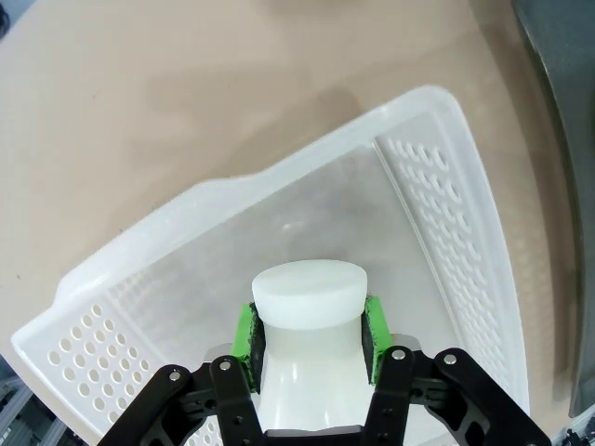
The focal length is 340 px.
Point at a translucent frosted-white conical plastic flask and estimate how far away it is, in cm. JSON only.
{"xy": [309, 301], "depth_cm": 12.3}
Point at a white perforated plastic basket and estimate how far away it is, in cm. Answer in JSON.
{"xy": [387, 195], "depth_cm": 16.7}
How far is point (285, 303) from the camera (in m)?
0.124
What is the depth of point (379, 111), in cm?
9.4
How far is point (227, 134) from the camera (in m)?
0.149
